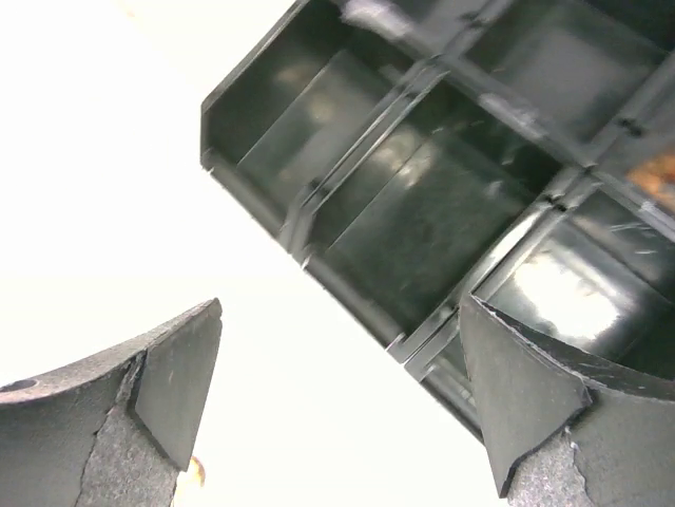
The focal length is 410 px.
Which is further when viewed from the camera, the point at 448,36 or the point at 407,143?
the point at 407,143

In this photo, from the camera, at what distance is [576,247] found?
0.32 meters

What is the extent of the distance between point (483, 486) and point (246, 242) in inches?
10.85

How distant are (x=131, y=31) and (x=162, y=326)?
0.35 m

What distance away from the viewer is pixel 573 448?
0.248ft

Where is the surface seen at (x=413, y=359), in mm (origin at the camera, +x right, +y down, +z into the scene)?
(46, 69, 273)

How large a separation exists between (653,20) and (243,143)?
34.3 centimetres

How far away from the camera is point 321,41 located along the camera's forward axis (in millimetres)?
352

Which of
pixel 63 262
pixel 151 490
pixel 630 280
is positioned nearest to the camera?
pixel 151 490

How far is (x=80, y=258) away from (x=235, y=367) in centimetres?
20.1

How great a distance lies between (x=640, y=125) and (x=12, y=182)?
1.580ft

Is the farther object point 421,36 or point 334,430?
point 334,430

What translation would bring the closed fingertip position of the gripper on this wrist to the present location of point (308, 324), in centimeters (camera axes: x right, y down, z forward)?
(-2.8, 4.1, 20.3)

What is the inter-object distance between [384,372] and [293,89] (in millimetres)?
261

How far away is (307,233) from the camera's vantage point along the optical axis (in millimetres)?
294

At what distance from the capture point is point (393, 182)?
0.35 meters

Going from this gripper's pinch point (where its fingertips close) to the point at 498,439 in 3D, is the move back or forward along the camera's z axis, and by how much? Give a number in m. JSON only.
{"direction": "back", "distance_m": 0.037}

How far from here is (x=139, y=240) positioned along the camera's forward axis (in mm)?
400

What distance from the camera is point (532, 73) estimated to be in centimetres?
34.5

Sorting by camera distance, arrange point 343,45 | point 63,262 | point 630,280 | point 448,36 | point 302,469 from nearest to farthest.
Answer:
point 448,36, point 630,280, point 302,469, point 343,45, point 63,262

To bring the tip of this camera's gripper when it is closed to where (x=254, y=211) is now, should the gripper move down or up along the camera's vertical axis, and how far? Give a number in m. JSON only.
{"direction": "up", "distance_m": 0.053}

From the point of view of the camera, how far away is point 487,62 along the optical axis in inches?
12.72

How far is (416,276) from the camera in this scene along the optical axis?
1.110ft

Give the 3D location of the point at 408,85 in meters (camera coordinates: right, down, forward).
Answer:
(0.045, -0.116, 0.283)

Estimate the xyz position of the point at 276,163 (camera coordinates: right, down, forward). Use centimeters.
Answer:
(-6.1, -8.4, 38.1)

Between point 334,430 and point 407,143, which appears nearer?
point 334,430

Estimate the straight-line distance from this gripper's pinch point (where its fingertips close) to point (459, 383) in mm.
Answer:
159
